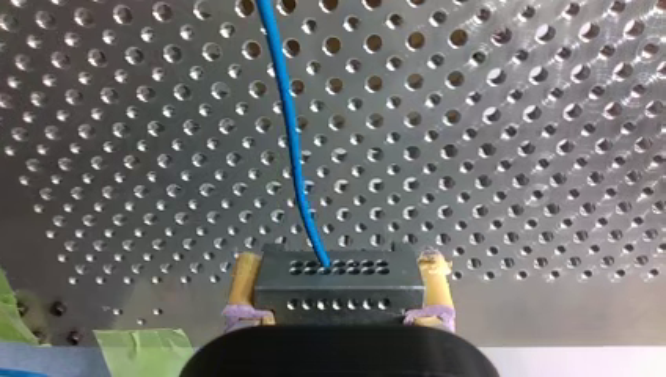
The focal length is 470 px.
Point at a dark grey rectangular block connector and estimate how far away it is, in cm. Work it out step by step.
Location: (338, 291)
Opposite edges: (255, 285), (421, 285)
Span in the image = 421 - 255 = 166 px
Real span: about 3.8 cm
Distance from the camera = focal length * real span / span in the image = 470 * 3.8 / 166 = 10.8 cm
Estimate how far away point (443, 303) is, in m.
0.113
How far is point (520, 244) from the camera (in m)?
0.287
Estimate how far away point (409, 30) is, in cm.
22.3
